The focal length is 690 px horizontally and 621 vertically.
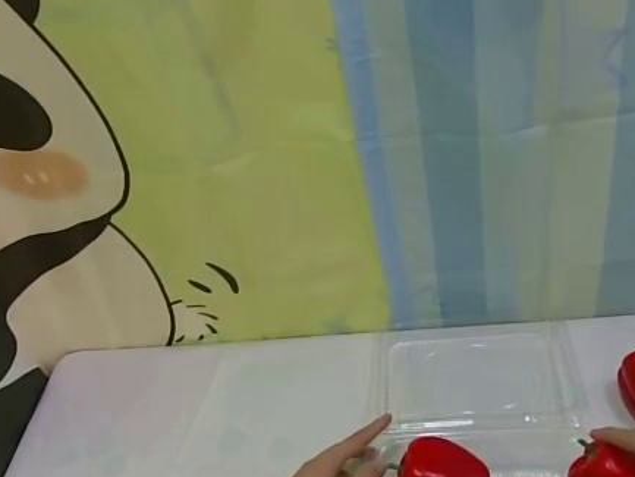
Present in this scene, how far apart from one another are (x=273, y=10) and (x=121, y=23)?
0.132 metres

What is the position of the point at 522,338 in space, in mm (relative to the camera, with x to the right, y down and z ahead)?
(247, 132, 824)

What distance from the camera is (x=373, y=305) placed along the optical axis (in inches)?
33.14

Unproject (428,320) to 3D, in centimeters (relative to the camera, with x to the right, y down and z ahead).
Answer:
(13.8, 11.1, 85.2)

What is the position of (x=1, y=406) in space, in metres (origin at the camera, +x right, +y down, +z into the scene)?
(-0.355, 0.208, 0.825)

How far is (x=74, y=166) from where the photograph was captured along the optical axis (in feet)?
2.350

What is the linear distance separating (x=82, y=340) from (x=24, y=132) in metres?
0.359

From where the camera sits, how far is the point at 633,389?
0.710 metres

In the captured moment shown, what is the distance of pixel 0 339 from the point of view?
31.82 inches

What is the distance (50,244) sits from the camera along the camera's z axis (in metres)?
0.800

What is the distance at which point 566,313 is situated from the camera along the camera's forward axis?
83.6cm

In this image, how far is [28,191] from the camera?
748 millimetres

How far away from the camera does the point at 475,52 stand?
0.572 meters

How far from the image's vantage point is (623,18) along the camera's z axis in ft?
1.817
